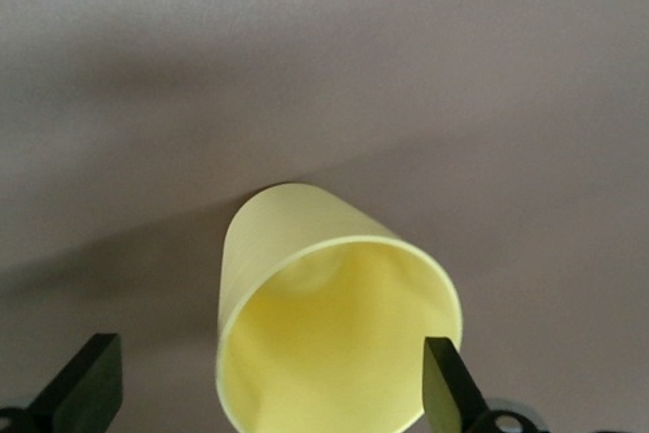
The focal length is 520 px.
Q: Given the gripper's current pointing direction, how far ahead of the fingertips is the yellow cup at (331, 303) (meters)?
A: 0.064 meters.
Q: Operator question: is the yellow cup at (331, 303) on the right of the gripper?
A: Yes.
